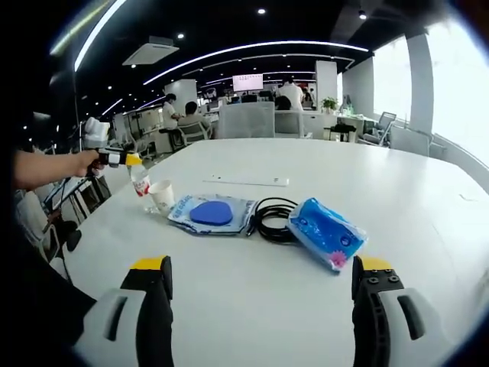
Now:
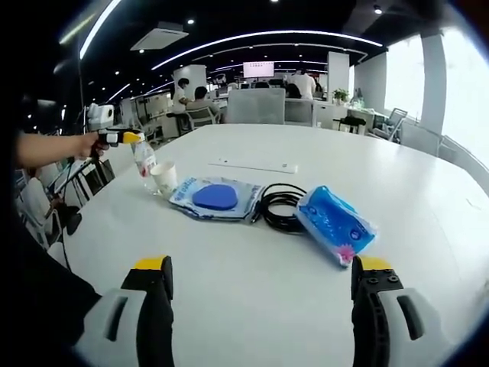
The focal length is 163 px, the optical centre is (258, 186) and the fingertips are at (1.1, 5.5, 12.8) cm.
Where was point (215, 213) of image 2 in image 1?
[211, 229]
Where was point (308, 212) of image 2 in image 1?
[299, 223]
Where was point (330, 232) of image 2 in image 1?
[321, 241]
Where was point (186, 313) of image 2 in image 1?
[185, 321]
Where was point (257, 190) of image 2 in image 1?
[251, 205]
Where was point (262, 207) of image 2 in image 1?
[256, 221]
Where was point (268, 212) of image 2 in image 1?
[262, 225]
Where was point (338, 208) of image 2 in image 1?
[327, 218]
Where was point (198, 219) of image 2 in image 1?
[196, 235]
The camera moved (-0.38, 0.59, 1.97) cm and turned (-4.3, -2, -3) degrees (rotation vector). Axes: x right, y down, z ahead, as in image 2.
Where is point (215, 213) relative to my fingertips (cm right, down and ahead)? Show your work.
In image 1: (211, 229)
Lens distortion: small
Corrected for the turn = (211, 229) rotated by (4.3, 2, 3) degrees = (216, 214)
Disparity in x = 216 - 215 = 1 px, too small to triangulate
Depth ≈ 33.0 cm
Right of the camera ≈ -9.1 cm
Down from the camera ≈ 5.7 cm
Offset = (right, down, depth) - fingertips = (-9.1, 5.7, 33.0) - (1.1, 5.5, 12.8) = (-10.2, 0.2, 20.2) cm
Would closing now pinch that exact spot? no
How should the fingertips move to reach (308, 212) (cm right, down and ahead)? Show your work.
In image 1: (299, 223)
Lens distortion: small
Corrected for the turn = (299, 223) rotated by (4.3, 2, 3) degrees = (303, 213)
Disparity in x = 303 - 308 = -5 px, too small to triangulate
Depth ≈ 26.4 cm
Right of the camera ≈ 8.4 cm
Down from the camera ≈ 4.3 cm
Offset = (right, down, depth) - fingertips = (8.4, 4.3, 26.4) - (1.1, 5.5, 12.8) = (7.3, -1.2, 13.6) cm
Would closing now pinch that exact spot? no
